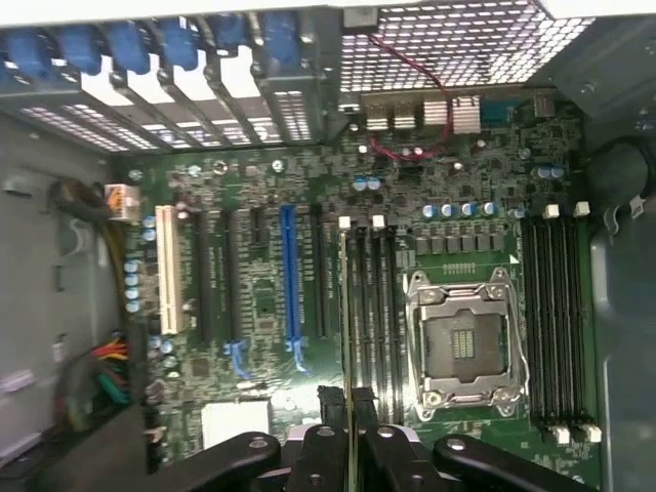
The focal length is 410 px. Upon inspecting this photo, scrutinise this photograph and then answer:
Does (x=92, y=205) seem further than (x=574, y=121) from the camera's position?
No

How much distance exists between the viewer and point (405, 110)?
10.35 inches

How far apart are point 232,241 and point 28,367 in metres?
0.133

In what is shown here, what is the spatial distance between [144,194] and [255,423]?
0.177 metres

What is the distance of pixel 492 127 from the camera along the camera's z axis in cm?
27.8

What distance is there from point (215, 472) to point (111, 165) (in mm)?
259

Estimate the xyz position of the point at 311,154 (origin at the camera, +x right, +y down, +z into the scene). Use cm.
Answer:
(-1.1, -6.7, 28.1)

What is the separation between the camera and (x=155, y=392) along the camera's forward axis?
27.5 centimetres

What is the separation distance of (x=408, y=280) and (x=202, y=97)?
0.171 m

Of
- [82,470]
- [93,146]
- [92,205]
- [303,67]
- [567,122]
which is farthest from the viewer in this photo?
[567,122]

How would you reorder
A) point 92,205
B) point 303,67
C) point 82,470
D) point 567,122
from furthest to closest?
point 567,122
point 92,205
point 82,470
point 303,67

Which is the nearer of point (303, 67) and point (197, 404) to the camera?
point (303, 67)

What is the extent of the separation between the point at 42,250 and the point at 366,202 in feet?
0.635

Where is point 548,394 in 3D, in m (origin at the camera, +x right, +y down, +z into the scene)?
(0.151, 0.098, 0.273)

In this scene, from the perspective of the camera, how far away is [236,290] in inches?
10.98

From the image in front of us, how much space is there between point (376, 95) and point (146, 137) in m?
0.144

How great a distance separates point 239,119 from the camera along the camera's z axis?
0.224m

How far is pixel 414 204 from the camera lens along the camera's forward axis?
27.9cm

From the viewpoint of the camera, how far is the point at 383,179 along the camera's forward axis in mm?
279

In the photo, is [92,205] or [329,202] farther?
[329,202]

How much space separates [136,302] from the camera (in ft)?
0.899

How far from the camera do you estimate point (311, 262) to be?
0.280 metres

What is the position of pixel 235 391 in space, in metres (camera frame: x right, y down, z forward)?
(-0.064, 0.098, 0.280)
